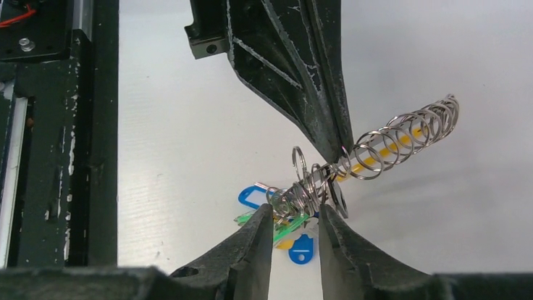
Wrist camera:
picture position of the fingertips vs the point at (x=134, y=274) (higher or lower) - higher
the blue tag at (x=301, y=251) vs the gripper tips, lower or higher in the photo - lower
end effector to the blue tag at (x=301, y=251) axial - 42 mm
